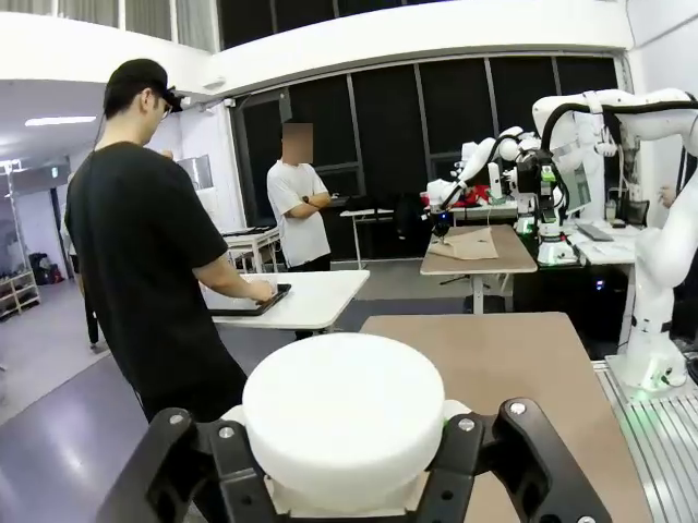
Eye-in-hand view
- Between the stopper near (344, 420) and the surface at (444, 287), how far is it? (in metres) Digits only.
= 4.0
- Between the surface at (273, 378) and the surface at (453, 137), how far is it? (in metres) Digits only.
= 5.0
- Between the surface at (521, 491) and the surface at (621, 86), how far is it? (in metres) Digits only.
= 5.3
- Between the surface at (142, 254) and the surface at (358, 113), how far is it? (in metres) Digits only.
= 4.5
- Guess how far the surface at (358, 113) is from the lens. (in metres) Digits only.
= 4.9
